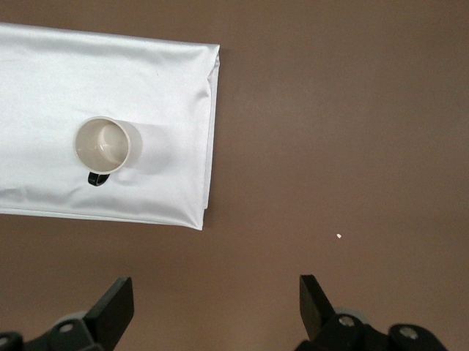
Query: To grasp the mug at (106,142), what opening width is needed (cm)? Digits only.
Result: 11.0
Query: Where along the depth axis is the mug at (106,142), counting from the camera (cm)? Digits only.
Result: 54.2
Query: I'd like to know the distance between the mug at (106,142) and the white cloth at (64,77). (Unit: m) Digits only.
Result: 0.140
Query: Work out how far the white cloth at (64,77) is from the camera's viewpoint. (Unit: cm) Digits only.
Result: 52.0
